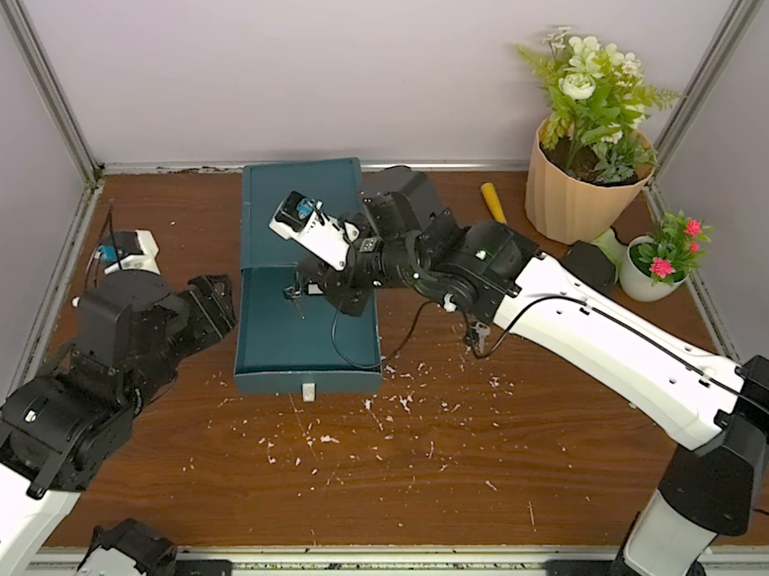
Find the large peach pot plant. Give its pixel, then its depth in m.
(592, 159), 1.031 m
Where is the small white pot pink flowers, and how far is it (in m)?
(653, 267), 0.928 m
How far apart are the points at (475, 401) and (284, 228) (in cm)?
48.5
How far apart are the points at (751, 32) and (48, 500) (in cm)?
117.2
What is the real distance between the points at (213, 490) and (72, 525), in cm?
40.4
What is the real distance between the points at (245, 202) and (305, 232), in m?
0.30
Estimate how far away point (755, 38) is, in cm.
98.5
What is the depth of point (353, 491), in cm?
83.3
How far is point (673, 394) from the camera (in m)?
0.44
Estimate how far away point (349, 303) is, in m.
0.64
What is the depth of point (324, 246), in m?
0.62
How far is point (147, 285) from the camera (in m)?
0.50
